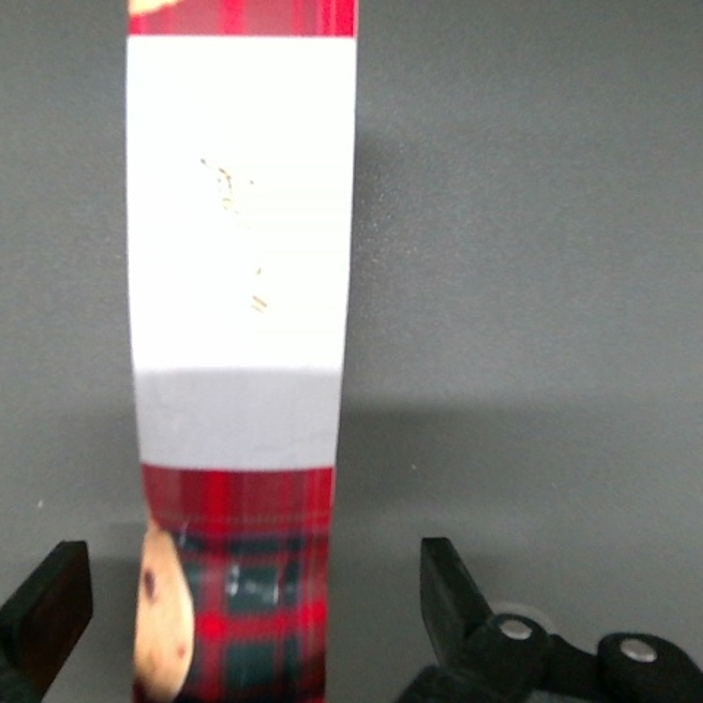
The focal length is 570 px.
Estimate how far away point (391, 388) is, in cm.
18.3
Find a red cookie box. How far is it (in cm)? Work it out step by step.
Position in the image: (240, 293)
Opposite edges: (131, 351), (343, 351)
Size in the image = 343 - 131 = 212 px
Actual size ~ 3.8 cm
Depth = focal length * actual size / size in the image = 570 * 3.8 / 212 = 10.2 cm
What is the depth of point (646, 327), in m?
0.180
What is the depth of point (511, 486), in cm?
18.3
